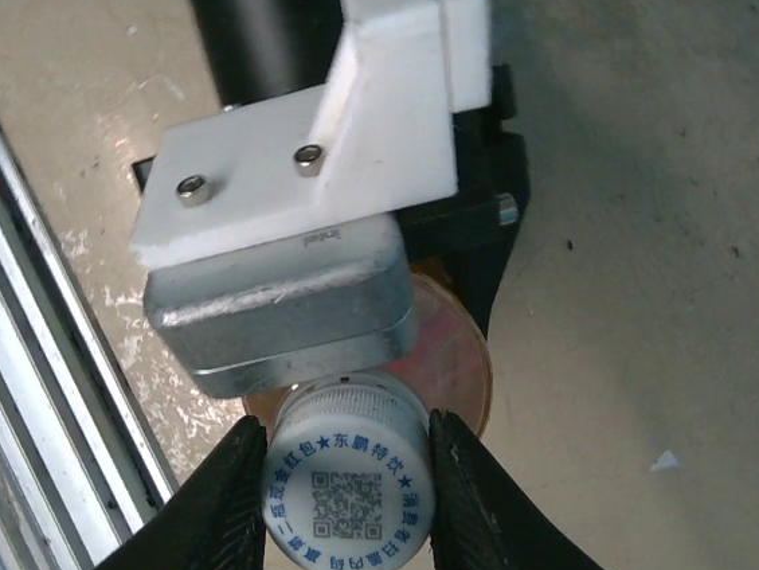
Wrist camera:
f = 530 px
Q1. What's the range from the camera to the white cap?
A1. 8.5 cm

